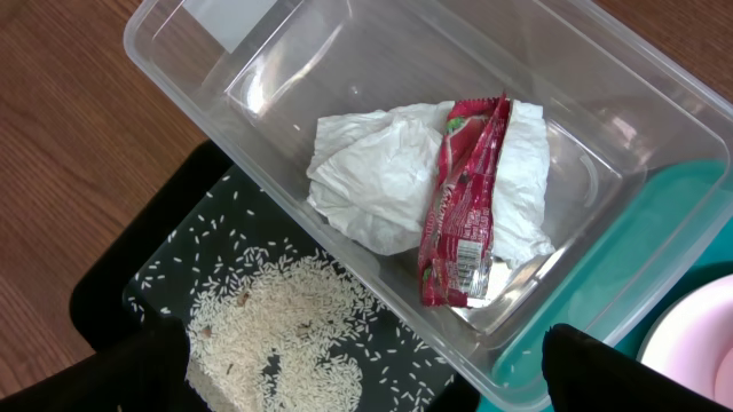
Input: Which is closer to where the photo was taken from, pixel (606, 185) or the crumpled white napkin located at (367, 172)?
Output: The crumpled white napkin located at (367, 172)
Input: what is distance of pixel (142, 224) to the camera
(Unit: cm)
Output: 28.2 centimeters
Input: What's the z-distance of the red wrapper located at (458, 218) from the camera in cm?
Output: 23.7 centimeters
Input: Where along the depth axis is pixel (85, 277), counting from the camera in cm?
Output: 27.8 centimeters
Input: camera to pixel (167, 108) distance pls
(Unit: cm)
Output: 33.0 centimeters
